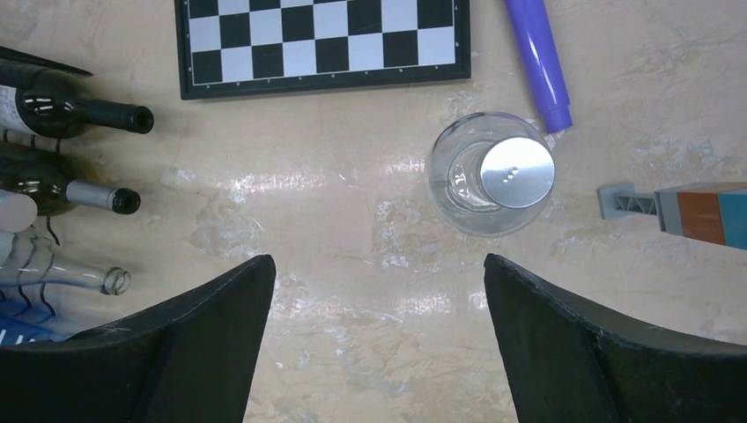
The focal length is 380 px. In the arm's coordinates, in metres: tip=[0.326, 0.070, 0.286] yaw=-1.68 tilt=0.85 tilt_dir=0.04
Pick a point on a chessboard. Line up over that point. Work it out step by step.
Chessboard: pixel (260, 46)
Where the gripper would land: (420, 247)
Gap right in the picture: about -0.168 m
Gap up in the picture: about 0.215 m
Picture right, in the arm's axes = (cos(yaw), sin(yaw)) = (cos(-1.68), sin(-1.68)) = (-0.109, -0.994)
Picture up, in the arm's axes = (-sin(yaw), cos(yaw)) = (0.994, -0.109)
Move = gap right * picture right + gap up * picture up = -0.168 * (-0.109, -0.994) + 0.215 * (0.994, -0.109) = (0.232, 0.144) m
Target = tip + move = (0.326, 0.070) + (0.232, 0.144) = (0.558, 0.214) m
Distance to move = sqrt(0.232^2 + 0.144^2) = 0.273 m
Lined up to begin with (within 0.02 m)? 0.273 >= 0.02, so no
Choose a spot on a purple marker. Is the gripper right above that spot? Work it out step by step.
Purple marker: pixel (533, 48)
Where the gripper would land: (420, 247)
Gap right in the picture: about 0.109 m
Gap up in the picture: about 0.191 m
Picture right, in the arm's axes = (cos(yaw), sin(yaw)) = (cos(-1.68), sin(-1.68)) = (-0.109, -0.994)
Picture up, in the arm's axes = (-sin(yaw), cos(yaw)) = (0.994, -0.109)
Move = gap right * picture right + gap up * picture up = 0.109 * (-0.109, -0.994) + 0.191 * (0.994, -0.109) = (0.178, -0.129) m
Target = tip + move = (0.326, 0.070) + (0.178, -0.129) = (0.504, -0.059) m
Distance to move = sqrt(0.178^2 + (-0.129)^2) = 0.220 m
Lined up (within 0.02 m)? 0.220 >= 0.02, so no
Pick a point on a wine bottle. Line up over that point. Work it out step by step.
Wine bottle: pixel (50, 107)
Where the gripper would land: (420, 247)
Gap right in the picture: about -0.378 m
Gap up in the picture: about 0.144 m
Picture right, in the arm's axes = (cos(yaw), sin(yaw)) = (cos(-1.68), sin(-1.68)) = (-0.109, -0.994)
Picture up, in the arm's axes = (-sin(yaw), cos(yaw)) = (0.994, -0.109)
Move = gap right * picture right + gap up * picture up = -0.378 * (-0.109, -0.994) + 0.144 * (0.994, -0.109) = (0.184, 0.360) m
Target = tip + move = (0.326, 0.070) + (0.184, 0.360) = (0.510, 0.430) m
Distance to move = sqrt(0.184^2 + 0.360^2) = 0.404 m
Lined up to begin with (within 0.02 m)? 0.404 >= 0.02, so no
